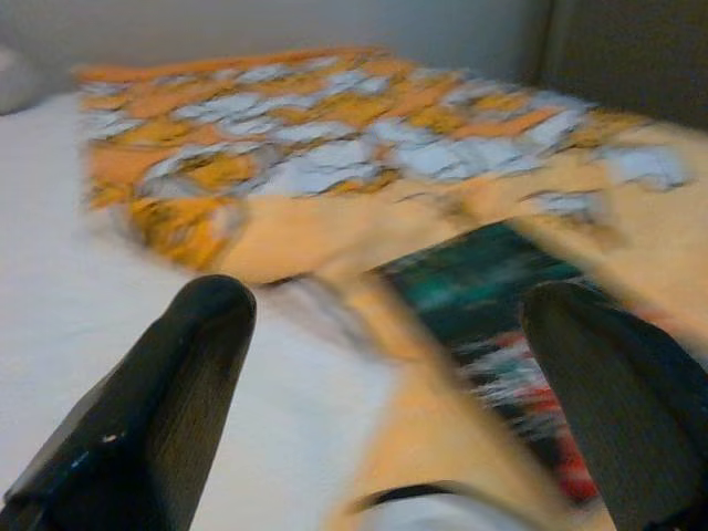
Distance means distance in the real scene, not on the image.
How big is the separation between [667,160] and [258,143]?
0.536 meters

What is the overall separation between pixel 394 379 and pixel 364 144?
425mm

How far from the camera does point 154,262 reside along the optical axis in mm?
409

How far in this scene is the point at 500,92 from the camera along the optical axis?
843mm

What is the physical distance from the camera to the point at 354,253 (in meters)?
0.353

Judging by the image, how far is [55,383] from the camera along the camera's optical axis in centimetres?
29.8

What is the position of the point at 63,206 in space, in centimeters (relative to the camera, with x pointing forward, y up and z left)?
(50.7, 7.2, 33.6)

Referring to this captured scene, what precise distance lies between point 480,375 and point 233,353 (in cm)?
19.9

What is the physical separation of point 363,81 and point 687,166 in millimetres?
619

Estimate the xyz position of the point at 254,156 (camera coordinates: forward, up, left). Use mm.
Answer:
(594, 150, 137)

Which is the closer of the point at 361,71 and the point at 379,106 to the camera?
the point at 379,106

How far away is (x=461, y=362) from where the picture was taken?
0.884 feet

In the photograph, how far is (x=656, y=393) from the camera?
6.4cm

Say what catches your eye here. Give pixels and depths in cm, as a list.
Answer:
- book (498, 304): 30.1 cm

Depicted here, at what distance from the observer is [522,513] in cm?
20.5

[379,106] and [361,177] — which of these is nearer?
[361,177]

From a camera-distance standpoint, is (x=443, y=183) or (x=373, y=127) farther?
(x=373, y=127)

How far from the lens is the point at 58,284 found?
15.12 inches
